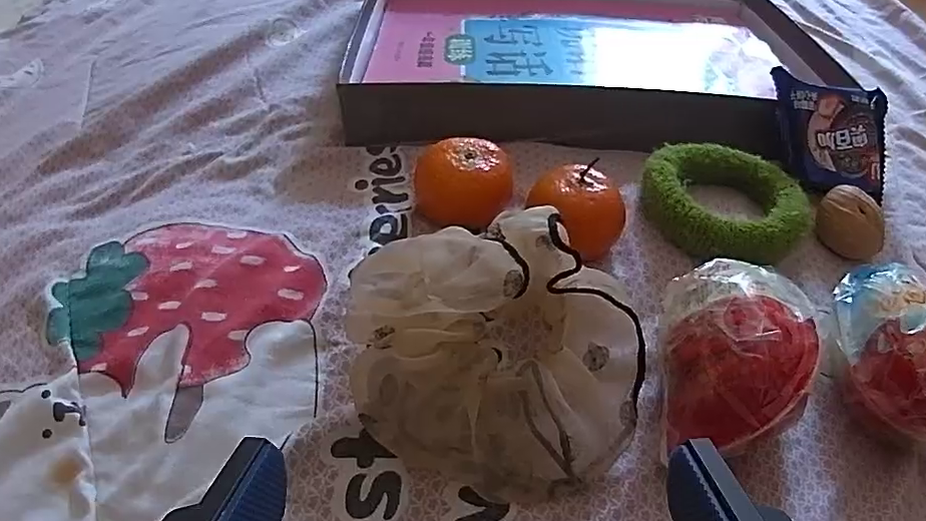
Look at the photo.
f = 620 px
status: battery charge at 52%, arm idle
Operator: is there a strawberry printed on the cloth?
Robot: yes, there is.
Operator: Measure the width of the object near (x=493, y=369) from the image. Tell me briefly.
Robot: 3.4 in, roughly.
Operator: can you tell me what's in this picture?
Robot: it shows a patterned cloth with two small oranges, a fuzzy green ring, a walnut, a dark snack packet, a sheer cream scrunched fabric item, two red things in clear wrapping and an open box with a pink and blue book or folder in it, with gripper tips at the bottom.
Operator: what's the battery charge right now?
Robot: the battery charge is at 52%.
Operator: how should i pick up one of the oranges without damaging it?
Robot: grip it gently around its sides so you don't squash it or break the skin.
